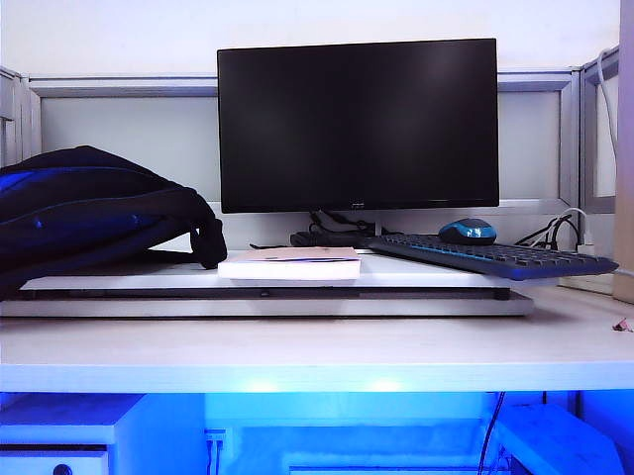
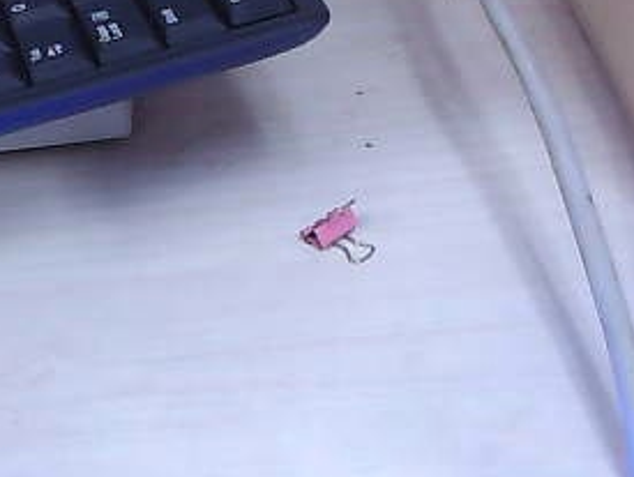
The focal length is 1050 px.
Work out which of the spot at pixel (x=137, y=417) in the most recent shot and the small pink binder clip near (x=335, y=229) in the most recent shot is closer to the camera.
The spot at pixel (x=137, y=417) in the most recent shot is closer.
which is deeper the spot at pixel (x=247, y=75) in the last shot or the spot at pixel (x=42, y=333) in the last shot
The spot at pixel (x=247, y=75) in the last shot is farther.
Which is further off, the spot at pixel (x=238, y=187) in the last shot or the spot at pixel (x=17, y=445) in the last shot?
the spot at pixel (x=238, y=187) in the last shot
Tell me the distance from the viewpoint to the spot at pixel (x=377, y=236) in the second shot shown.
Looks like 32.3 centimetres.
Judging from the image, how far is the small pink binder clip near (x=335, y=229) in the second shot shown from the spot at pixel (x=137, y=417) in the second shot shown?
Straight line: 9.0 centimetres.
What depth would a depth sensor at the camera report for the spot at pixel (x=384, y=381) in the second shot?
Roughly 28.0 centimetres from the viewpoint.
